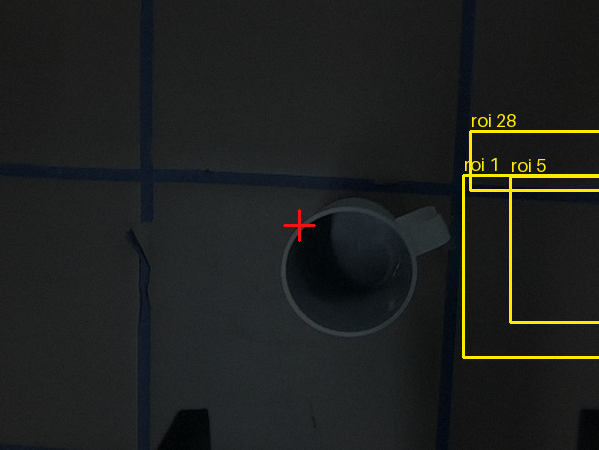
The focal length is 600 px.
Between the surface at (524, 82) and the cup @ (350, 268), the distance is 167 millimetres.
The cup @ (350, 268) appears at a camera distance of 411 millimetres.
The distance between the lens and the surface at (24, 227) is 433 millimetres.
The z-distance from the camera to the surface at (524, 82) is 371 millimetres.
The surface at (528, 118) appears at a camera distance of 375 millimetres.
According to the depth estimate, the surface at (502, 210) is 389 millimetres from the camera.
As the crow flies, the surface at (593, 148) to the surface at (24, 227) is 388 millimetres.
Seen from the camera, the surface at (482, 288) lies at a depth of 401 millimetres.
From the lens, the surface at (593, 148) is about 375 millimetres away.
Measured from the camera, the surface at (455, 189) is 391 millimetres away.
